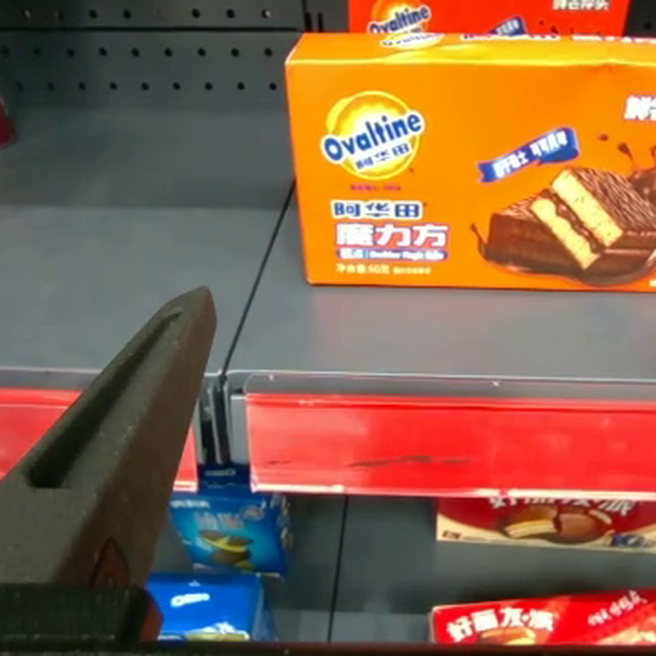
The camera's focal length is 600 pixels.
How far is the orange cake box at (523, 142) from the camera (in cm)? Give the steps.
True size ≈ 10.4 cm
Endpoints: (521, 286), (526, 37)
Apparent size = sqrt((526 - 521)^2 + (286 - 37)^2) = 249 px
Depth = focal length * true size / apparent size = 600 * 10.4 / 249 = 25.1 cm
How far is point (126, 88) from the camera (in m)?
0.463
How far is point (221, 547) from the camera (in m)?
0.566
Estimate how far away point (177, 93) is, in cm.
46.4
